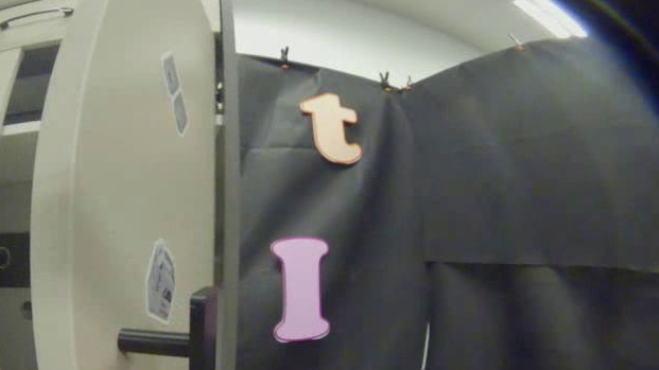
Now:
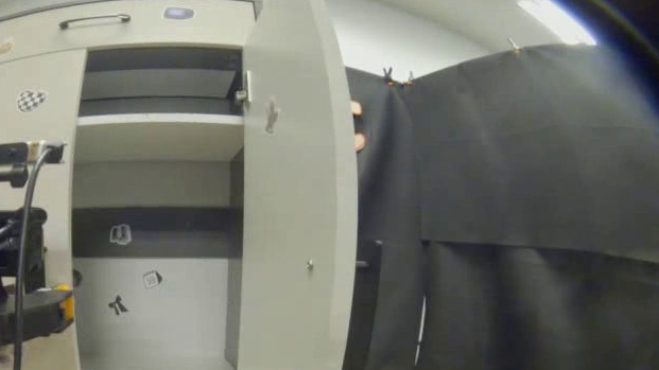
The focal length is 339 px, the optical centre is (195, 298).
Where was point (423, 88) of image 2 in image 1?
[423, 93]
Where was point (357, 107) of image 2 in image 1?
[350, 115]
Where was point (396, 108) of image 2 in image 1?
[394, 116]
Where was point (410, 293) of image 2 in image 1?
[412, 318]
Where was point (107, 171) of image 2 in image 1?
hidden
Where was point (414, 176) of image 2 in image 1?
[415, 189]
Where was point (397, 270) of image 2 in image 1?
[398, 294]
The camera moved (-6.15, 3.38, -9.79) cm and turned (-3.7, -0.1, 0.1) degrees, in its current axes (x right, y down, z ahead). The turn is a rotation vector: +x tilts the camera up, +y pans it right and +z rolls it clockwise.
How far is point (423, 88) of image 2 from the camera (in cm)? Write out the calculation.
In image 1: (423, 93)
Lens distortion: too large to triangulate
Depth ≈ 77.9 cm
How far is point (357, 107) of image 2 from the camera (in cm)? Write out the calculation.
In image 1: (350, 115)
Lens distortion: too large to triangulate
Depth ≈ 88.9 cm
